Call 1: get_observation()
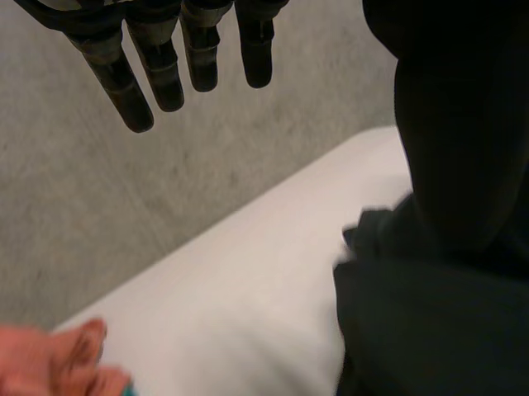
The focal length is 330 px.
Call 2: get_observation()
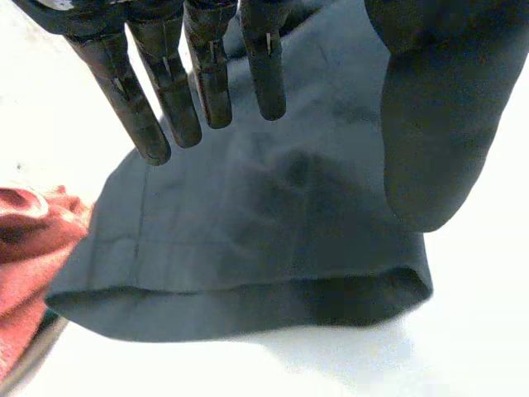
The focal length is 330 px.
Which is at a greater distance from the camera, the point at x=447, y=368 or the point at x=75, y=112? The point at x=75, y=112.
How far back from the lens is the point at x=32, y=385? 23.5 centimetres.
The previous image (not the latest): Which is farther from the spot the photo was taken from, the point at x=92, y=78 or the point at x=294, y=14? The point at x=294, y=14.
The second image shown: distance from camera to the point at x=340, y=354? 17.8 centimetres.
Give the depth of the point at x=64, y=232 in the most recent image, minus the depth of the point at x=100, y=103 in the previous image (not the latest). -30.3 centimetres.
